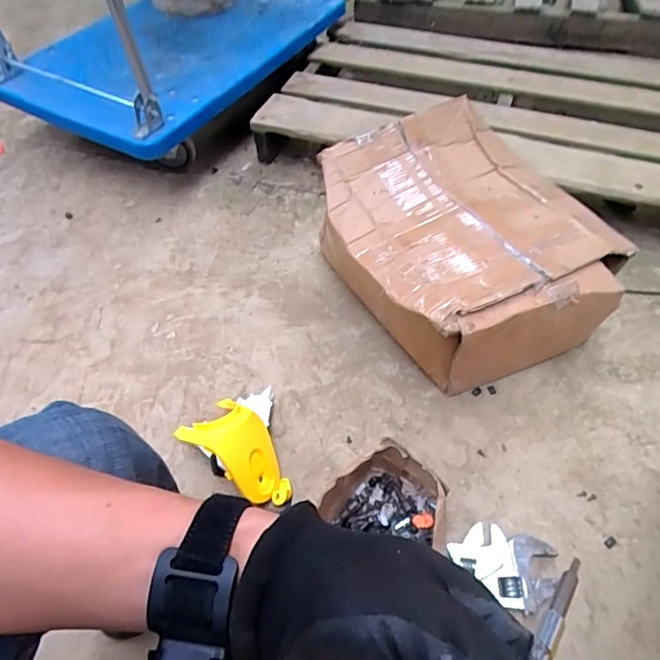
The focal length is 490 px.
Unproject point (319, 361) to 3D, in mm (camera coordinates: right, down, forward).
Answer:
(-19, 58, 907)

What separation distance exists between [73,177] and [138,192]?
19.7 centimetres

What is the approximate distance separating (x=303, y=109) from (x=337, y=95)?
10.8cm

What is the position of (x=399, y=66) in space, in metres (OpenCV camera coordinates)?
(0.199, -0.749, 1.406)

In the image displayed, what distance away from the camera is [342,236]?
2.754ft

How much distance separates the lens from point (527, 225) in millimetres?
822

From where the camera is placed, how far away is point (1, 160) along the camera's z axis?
130.7cm

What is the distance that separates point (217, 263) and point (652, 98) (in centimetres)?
114.9

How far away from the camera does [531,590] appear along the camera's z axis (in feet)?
2.180

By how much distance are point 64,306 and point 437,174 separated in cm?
77.9

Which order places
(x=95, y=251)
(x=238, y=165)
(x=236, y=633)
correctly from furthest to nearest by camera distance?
(x=238, y=165)
(x=95, y=251)
(x=236, y=633)

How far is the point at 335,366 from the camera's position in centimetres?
90.4

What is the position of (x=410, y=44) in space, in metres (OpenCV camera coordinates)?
(0.234, -0.831, 1.440)

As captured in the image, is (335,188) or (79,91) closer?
(335,188)

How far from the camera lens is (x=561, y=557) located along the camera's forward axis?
2.305 feet

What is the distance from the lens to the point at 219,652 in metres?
0.215

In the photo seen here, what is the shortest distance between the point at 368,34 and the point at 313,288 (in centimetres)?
91.6

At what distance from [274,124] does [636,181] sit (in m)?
0.795

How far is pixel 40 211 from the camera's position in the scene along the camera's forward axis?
3.838 ft

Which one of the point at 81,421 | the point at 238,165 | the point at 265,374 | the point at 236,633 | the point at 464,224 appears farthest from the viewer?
the point at 238,165

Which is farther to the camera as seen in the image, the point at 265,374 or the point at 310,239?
the point at 310,239

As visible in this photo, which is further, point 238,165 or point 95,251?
point 238,165

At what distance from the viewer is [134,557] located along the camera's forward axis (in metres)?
0.216
